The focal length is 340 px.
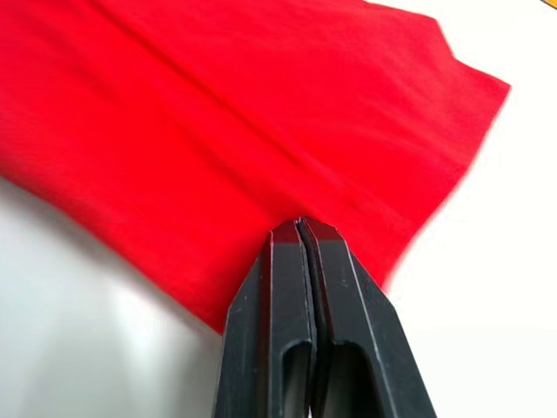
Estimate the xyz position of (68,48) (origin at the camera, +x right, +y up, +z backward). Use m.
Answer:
(-0.073, 0.055, -0.117)

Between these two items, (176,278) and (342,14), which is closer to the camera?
(176,278)

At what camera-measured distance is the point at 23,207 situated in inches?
3.71

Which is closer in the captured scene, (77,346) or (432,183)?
(77,346)

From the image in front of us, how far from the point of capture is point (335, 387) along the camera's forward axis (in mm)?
59

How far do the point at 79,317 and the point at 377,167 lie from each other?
98 mm

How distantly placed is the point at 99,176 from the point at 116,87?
0.119 ft

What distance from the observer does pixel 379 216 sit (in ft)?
0.339

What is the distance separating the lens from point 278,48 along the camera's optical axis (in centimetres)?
13.8

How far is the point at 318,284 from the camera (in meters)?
0.065

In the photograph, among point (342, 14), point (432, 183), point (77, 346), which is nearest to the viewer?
point (77, 346)

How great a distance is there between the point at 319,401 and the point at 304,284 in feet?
0.069

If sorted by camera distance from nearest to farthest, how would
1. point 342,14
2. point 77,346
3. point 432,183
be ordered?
1. point 77,346
2. point 432,183
3. point 342,14

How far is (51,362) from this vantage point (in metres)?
0.081

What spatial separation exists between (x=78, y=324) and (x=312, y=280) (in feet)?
0.207

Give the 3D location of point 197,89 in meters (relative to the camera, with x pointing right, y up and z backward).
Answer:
(-0.028, 0.040, -0.117)

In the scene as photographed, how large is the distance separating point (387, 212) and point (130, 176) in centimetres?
7.7

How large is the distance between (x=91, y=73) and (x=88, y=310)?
7.7 centimetres

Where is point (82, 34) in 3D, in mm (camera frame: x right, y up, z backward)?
(-71, 62, -120)

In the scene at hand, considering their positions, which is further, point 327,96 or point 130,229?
point 327,96

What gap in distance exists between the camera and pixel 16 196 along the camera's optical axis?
0.310 ft

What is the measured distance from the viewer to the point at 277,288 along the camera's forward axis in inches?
2.48

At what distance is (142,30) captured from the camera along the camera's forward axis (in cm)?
12.5
